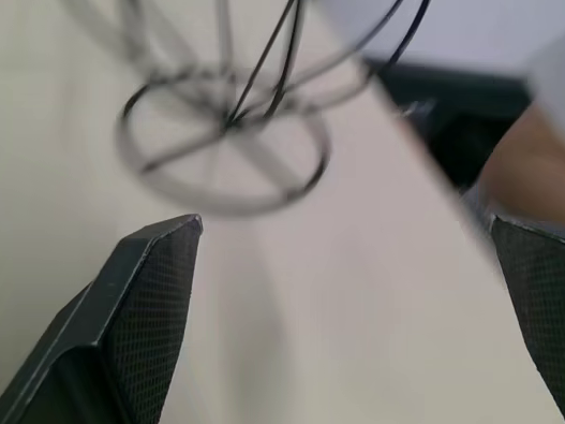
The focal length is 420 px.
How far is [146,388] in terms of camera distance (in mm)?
69

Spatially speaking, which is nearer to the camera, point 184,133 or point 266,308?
point 266,308

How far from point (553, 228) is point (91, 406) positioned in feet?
0.285

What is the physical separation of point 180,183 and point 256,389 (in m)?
0.117

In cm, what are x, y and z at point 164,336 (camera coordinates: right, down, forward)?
(-2.1, 2.3, 7.7)

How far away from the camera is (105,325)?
58 mm

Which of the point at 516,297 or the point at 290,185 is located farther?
the point at 290,185

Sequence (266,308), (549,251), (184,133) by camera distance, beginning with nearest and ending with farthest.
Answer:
(549,251) → (266,308) → (184,133)

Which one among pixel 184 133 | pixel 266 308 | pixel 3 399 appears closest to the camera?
pixel 3 399

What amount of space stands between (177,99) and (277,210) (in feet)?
0.346

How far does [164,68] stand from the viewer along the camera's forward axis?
291 millimetres

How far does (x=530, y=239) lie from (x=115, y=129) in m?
0.222

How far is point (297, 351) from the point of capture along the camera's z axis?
0.175m

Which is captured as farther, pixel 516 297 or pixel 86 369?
pixel 516 297

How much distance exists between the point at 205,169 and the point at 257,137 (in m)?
0.046

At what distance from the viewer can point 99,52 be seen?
0.285 m

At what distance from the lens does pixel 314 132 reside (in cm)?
28.5

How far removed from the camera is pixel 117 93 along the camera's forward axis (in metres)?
0.262

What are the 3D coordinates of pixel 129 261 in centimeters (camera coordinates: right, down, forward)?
(-2.5, 0.8, 7.0)

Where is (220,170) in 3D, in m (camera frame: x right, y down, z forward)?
(-0.036, -0.024, 0.244)

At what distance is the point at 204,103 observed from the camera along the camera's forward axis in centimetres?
27.6

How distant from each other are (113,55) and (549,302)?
29.4cm

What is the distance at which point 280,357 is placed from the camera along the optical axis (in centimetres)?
17.1
